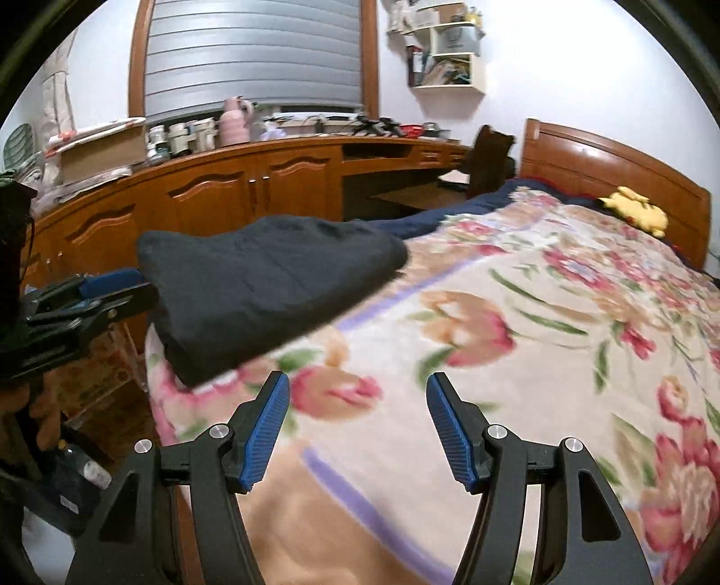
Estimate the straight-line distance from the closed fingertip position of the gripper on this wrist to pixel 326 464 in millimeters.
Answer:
60

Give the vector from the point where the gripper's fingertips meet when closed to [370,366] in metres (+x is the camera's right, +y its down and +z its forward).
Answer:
(0.006, 0.009, 0.094)

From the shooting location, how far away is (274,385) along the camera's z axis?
97 mm

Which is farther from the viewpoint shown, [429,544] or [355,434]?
[355,434]

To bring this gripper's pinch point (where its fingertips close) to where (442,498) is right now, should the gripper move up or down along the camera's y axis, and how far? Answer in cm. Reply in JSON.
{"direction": "down", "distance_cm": 6.8}

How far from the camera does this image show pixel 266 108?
114.2cm

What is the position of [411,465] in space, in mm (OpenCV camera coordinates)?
(30, 92, 150)

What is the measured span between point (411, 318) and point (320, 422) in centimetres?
14.3

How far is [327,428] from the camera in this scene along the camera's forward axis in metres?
0.17

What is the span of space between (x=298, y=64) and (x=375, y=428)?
170.0cm

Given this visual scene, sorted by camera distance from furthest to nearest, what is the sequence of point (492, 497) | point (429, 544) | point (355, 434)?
point (355, 434) → point (429, 544) → point (492, 497)

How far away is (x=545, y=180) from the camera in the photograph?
3.864ft

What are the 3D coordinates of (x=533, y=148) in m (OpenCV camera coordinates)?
(0.936, -0.865, 1.179)

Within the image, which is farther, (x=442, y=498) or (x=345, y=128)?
(x=345, y=128)

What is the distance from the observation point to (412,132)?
1615 mm

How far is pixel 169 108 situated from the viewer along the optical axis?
83.8 centimetres

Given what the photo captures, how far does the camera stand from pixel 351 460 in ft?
0.50

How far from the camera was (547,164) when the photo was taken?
1143 mm

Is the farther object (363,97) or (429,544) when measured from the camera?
(363,97)

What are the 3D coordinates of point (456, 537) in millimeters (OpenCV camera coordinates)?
(49, 117, 107)

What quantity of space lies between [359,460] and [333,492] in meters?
0.03

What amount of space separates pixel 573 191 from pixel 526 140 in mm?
387

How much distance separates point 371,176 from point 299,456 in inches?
54.47

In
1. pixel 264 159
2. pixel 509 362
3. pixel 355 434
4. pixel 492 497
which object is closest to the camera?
pixel 492 497

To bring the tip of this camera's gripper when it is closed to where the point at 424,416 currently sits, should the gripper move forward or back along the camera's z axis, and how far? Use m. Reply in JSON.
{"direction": "forward", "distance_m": 0.054}

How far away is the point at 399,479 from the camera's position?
5.60 inches

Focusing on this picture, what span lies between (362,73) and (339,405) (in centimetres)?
189.1
